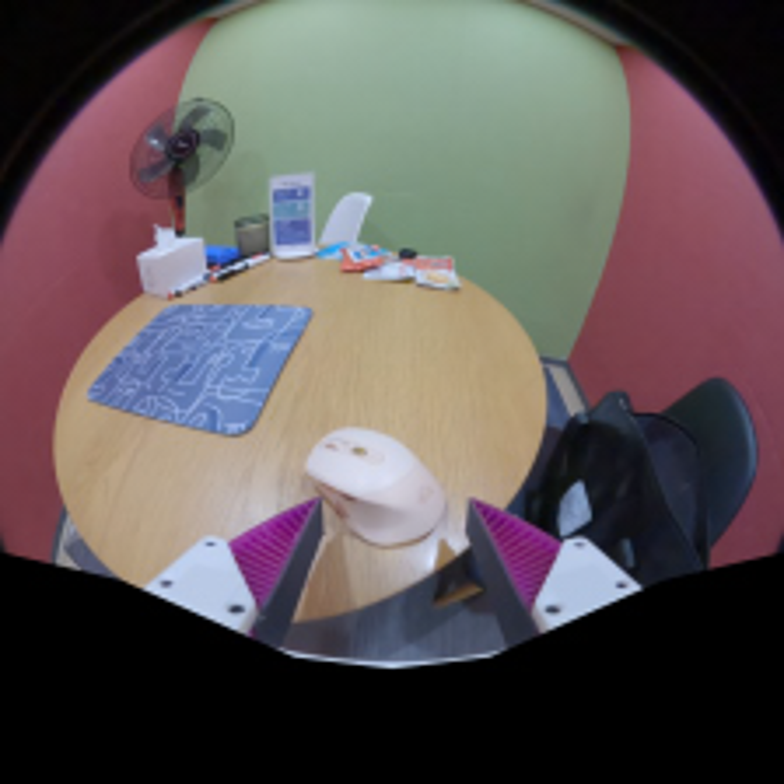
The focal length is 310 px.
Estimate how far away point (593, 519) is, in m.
0.326
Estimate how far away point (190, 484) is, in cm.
21.1
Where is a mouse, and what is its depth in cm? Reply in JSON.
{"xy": [372, 481], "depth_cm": 19.8}
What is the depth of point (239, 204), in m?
1.171
